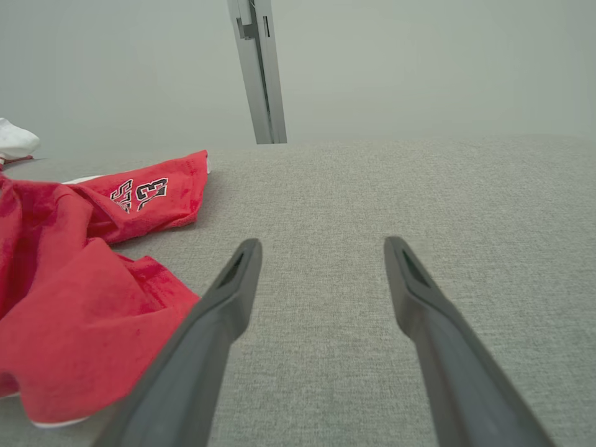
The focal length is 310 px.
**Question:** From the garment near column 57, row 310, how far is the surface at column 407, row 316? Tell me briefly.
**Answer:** Roughly 162 millimeters.

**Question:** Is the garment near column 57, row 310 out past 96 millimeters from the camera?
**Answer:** yes

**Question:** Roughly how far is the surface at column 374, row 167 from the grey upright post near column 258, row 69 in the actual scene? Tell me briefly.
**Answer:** My estimate is 444 millimeters.

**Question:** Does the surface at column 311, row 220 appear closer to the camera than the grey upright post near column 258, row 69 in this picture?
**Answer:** yes

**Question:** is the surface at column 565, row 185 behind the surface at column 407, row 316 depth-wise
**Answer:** yes

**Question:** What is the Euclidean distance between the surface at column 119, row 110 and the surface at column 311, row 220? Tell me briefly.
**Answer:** Roughly 696 millimeters in a straight line.

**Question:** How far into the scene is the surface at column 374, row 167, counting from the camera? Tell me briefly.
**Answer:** 332 millimeters, roughly.

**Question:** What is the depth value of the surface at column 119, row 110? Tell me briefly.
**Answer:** 734 millimeters from the camera.

